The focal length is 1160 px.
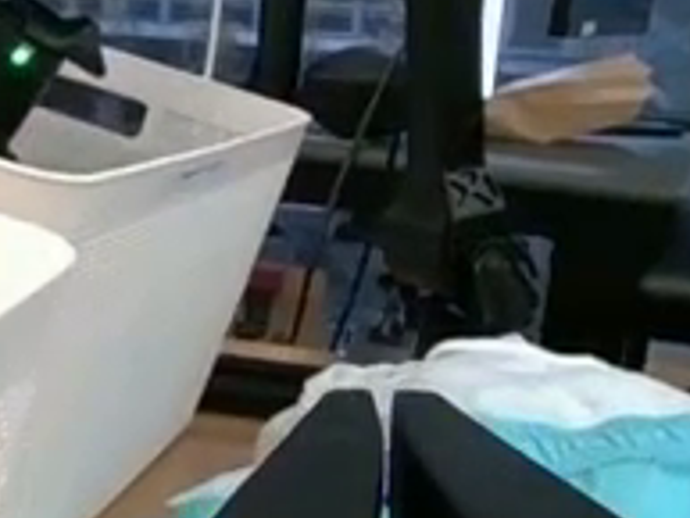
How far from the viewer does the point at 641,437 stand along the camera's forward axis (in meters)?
0.482

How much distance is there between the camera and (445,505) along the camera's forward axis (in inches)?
3.19

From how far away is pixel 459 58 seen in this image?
2.337 ft

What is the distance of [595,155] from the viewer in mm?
1109

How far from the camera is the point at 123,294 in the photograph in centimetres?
46.6

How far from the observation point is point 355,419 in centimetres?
9.9

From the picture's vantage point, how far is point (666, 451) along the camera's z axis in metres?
0.474

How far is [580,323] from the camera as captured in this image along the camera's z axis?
1.029 metres
